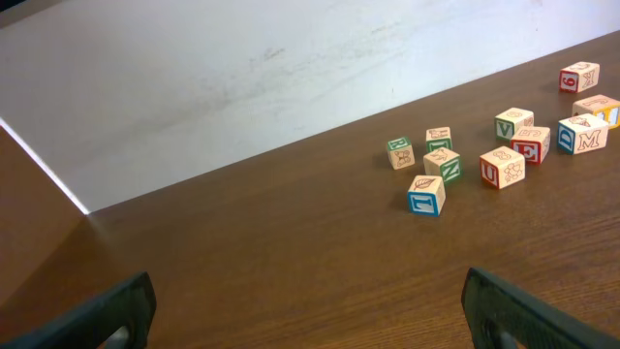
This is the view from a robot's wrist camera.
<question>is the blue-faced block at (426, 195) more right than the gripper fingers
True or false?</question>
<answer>true</answer>
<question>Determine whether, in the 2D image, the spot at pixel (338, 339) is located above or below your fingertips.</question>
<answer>below</answer>
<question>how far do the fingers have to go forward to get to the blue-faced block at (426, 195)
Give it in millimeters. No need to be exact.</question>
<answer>around 216 mm</answer>
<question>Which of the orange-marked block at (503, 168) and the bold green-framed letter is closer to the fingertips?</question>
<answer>the orange-marked block</answer>
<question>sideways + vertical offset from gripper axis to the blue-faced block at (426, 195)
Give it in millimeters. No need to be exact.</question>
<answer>121 mm right and 91 mm down</answer>
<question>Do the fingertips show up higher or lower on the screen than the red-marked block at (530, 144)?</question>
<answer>lower</answer>
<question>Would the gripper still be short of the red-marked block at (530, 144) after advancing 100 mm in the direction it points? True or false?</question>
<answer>true</answer>
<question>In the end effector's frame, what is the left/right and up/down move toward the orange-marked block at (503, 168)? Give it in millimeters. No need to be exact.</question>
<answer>200 mm right and 64 mm down</answer>
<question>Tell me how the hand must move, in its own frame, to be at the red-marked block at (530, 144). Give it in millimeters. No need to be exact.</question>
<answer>241 mm right, 48 mm down and 252 mm forward</answer>
